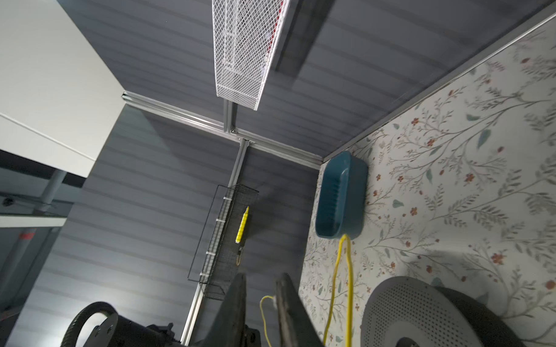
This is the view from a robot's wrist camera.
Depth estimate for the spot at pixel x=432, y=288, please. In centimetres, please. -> Roughly 28.7 cm from the viewpoint.
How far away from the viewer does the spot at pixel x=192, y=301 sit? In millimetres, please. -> I'd say 767 mm.
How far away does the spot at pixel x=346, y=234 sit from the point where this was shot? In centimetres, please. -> It's about 55.0 cm away.
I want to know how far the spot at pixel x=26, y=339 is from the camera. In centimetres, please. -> I'd say 62.2 cm.
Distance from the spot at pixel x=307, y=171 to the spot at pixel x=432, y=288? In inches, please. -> Around 29.0 in.
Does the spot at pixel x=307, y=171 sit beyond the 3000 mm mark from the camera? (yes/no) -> no
